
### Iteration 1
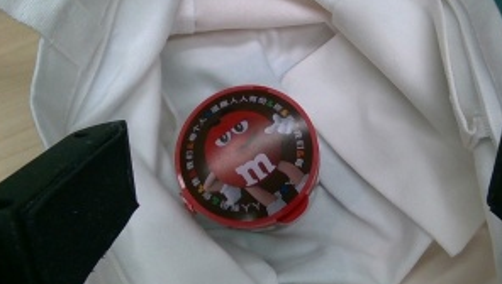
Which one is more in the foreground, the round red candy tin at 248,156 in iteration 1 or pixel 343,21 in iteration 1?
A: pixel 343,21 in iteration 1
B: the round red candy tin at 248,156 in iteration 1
B

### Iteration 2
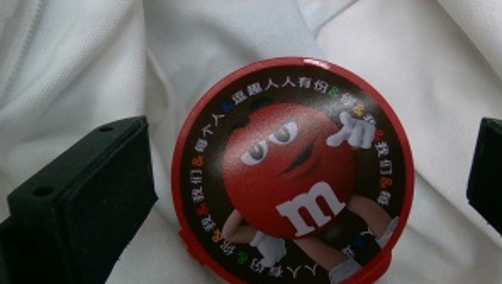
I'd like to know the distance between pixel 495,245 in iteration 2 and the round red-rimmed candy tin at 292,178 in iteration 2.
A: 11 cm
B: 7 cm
A
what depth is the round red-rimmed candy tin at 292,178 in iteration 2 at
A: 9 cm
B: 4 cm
A
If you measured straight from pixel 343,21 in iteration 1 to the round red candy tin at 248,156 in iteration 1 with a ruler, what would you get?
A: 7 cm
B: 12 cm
B
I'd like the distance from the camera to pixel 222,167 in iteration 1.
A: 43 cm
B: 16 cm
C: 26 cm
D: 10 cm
B
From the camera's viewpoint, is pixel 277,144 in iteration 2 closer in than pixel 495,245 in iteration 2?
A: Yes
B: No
A
